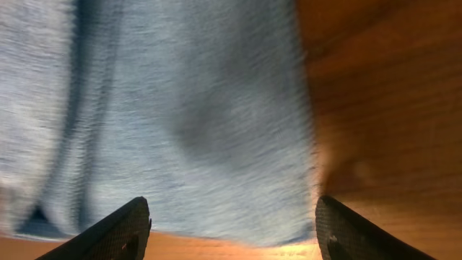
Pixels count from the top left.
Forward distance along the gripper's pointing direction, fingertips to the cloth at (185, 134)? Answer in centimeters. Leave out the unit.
2.9
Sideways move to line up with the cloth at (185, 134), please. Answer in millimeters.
21 left
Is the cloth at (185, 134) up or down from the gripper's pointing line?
up
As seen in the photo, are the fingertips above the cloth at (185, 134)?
no
